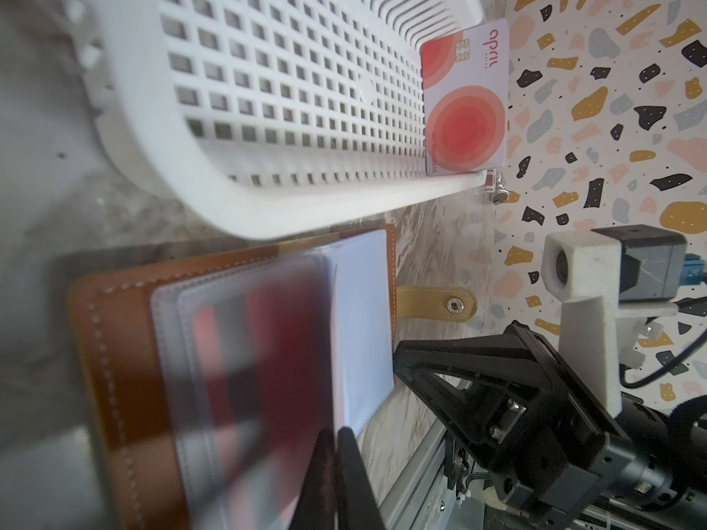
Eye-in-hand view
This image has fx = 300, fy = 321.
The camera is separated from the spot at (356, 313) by 0.146 meters.
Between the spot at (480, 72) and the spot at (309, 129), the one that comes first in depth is the spot at (309, 129).
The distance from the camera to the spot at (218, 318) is 0.083 meters.
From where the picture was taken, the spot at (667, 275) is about 0.147 meters away.
